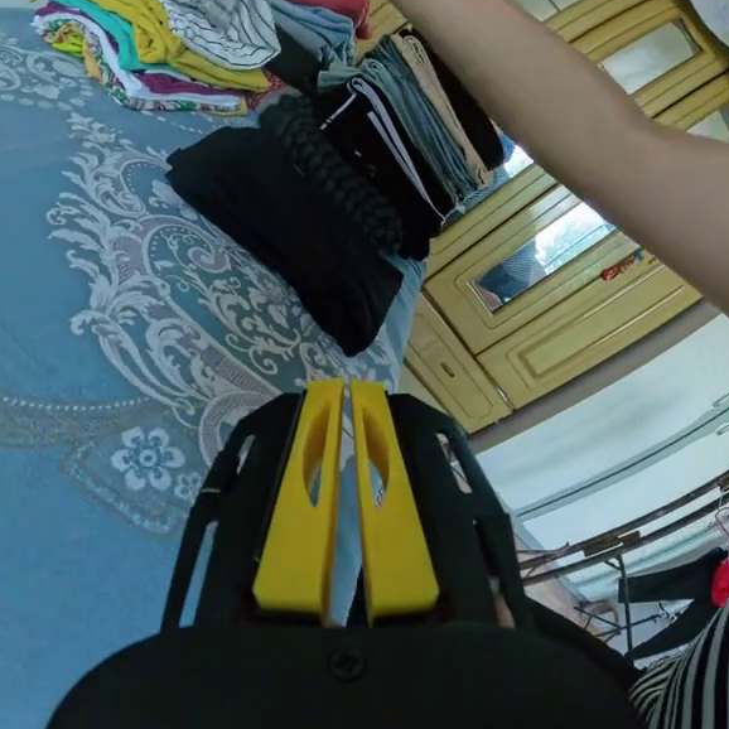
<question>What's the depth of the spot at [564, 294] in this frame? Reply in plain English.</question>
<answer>Maybe 1.3 meters.</answer>
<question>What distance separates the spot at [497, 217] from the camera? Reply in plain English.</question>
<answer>About 1.3 meters.</answer>
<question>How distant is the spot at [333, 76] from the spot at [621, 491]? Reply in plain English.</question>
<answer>About 2.4 meters apart.</answer>
